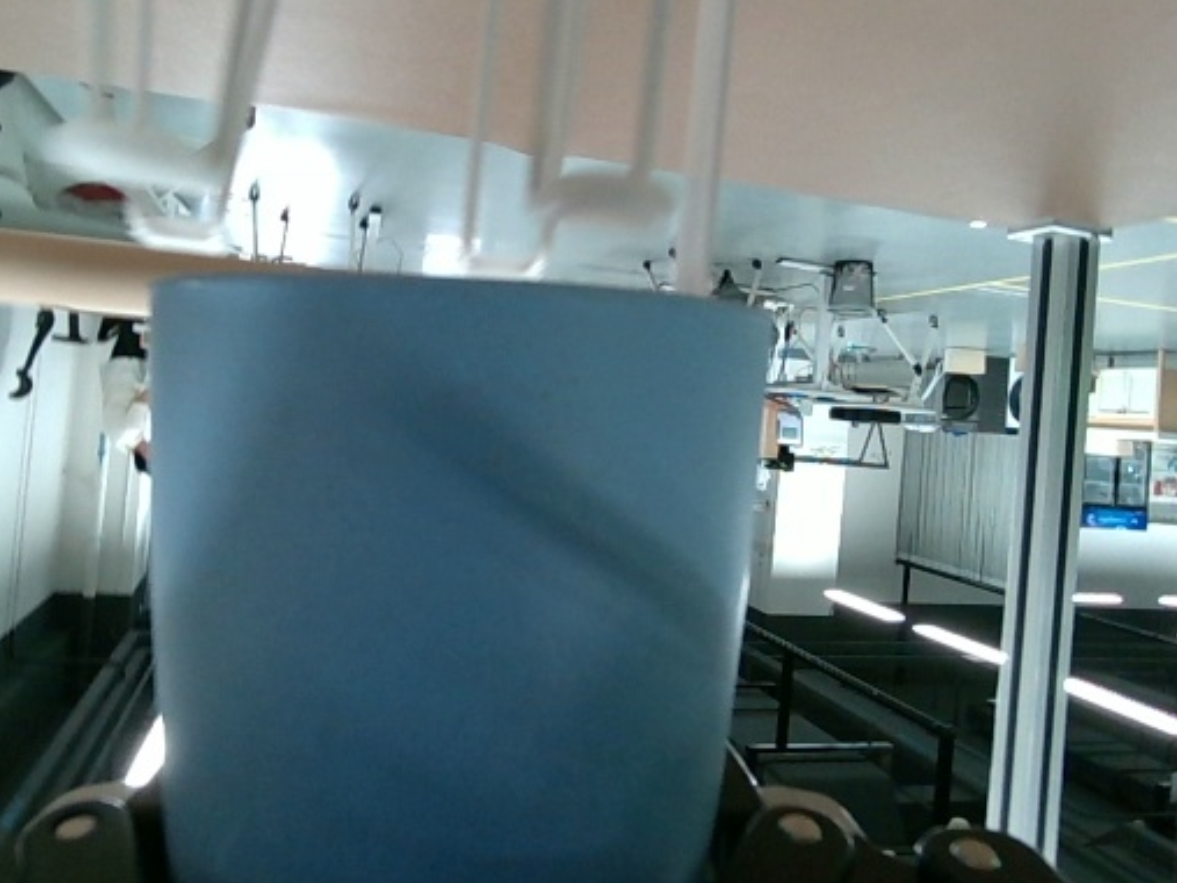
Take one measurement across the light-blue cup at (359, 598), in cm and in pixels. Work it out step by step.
True size ≈ 6.8 cm
Opposite edges: (153, 597), (741, 602)
Size in the image = √((741 - 153)² + (602 - 597)²) = 588 px
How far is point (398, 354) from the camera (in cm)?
8.6
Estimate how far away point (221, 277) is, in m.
0.092
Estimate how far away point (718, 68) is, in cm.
46.4
